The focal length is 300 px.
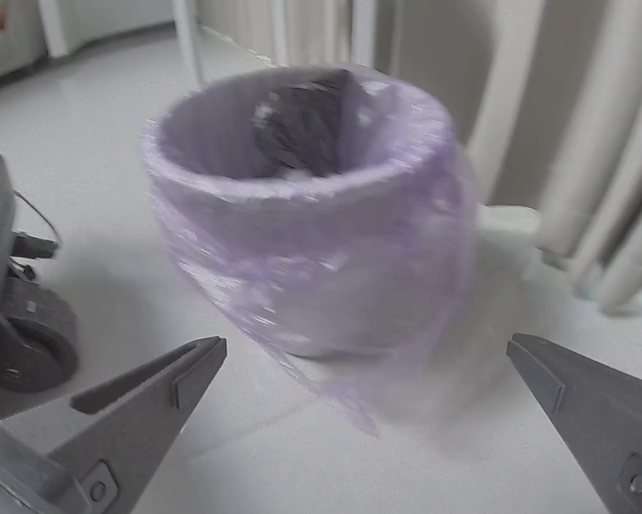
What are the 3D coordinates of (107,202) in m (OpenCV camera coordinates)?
(-0.427, -0.088, 0.536)

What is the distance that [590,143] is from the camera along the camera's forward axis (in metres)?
0.240

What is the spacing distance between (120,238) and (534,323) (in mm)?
628

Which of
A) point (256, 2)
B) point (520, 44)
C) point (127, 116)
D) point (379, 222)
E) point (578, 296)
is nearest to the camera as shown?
point (379, 222)

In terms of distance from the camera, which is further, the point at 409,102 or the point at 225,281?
the point at 409,102

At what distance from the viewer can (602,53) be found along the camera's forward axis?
0.217m

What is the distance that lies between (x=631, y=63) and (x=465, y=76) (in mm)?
287

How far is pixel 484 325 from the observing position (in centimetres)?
34.0

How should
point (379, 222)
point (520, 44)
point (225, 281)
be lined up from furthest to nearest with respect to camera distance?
point (520, 44) > point (225, 281) > point (379, 222)

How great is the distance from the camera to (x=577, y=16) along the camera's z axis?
0.666 ft

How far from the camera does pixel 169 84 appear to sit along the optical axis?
3.436 feet

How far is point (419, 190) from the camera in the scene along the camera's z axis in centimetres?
16.3

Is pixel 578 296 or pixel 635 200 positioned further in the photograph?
pixel 578 296

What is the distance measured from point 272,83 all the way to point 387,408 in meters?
0.353

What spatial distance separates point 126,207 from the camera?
52.5 cm

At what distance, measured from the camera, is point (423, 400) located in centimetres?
29.4

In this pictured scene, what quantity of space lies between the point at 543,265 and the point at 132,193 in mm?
740

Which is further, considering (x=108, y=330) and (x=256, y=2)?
(x=256, y=2)

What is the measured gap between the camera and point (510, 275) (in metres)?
0.383

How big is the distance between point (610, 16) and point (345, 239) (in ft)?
1.379

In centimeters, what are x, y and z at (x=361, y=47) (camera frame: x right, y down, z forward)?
(5.1, -29.2, 35.8)

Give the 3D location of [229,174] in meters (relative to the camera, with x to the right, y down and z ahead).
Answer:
(-0.095, -0.081, 0.299)

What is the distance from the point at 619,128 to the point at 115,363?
61.8 cm
